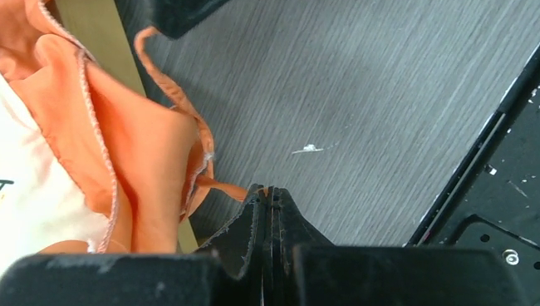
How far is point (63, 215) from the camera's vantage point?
0.192m

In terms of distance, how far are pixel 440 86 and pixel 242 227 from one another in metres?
0.205

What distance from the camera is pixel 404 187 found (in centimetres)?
26.6

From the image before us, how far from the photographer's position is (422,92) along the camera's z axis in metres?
0.248

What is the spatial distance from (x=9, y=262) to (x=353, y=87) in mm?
230

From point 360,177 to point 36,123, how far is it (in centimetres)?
21.1

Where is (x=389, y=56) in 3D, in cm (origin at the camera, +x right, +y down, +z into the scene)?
(8.4, -6.8, 24.8)

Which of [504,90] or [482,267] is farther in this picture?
[504,90]

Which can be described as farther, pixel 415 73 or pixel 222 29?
pixel 222 29

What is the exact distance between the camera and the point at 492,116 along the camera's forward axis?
24.1cm

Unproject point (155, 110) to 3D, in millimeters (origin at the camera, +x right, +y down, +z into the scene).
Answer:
(-52, -19, 163)

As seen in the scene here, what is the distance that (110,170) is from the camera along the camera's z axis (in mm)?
165

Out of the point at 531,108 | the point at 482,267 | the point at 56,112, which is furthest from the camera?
the point at 531,108

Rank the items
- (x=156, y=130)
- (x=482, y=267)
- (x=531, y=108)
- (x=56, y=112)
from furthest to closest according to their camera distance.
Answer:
(x=531, y=108), (x=56, y=112), (x=156, y=130), (x=482, y=267)

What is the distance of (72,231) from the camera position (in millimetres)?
196

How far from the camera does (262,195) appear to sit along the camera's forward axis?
13.0 cm

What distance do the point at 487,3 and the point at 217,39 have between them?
0.188 m

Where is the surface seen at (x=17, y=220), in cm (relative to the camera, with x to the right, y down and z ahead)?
(-12.5, 3.4, 17.9)

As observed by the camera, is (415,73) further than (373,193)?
No

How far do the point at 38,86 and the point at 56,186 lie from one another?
0.171 ft

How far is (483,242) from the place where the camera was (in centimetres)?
25.2

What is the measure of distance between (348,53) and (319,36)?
2.4 cm

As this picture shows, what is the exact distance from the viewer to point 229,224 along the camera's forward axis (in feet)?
0.330
